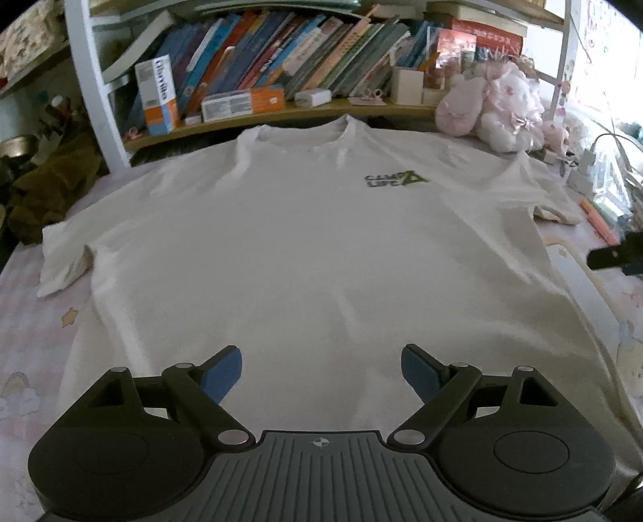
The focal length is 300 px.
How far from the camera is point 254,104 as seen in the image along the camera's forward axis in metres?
0.443

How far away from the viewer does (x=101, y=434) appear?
4.9 cm

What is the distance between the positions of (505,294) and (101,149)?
648 millimetres

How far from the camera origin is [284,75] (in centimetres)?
46.1

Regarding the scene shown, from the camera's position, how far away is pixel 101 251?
0.824 ft

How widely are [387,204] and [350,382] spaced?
0.202m

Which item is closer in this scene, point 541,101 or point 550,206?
point 550,206

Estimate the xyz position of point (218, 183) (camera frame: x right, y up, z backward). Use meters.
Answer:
(-0.133, 0.119, -0.355)

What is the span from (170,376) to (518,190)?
452mm

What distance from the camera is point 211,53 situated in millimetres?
395

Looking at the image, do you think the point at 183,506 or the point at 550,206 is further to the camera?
the point at 550,206

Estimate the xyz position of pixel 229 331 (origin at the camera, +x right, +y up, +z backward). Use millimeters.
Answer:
(-69, -40, -213)

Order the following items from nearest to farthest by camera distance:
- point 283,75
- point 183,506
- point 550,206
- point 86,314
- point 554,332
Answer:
point 183,506 < point 554,332 < point 86,314 < point 550,206 < point 283,75

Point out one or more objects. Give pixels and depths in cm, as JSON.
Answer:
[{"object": "white T-shirt", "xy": [306, 257], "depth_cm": 26.3}]

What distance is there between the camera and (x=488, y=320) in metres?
0.209

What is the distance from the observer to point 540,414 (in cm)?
5.7

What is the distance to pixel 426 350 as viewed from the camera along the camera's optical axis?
0.645 feet

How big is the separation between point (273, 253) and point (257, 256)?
1.4cm
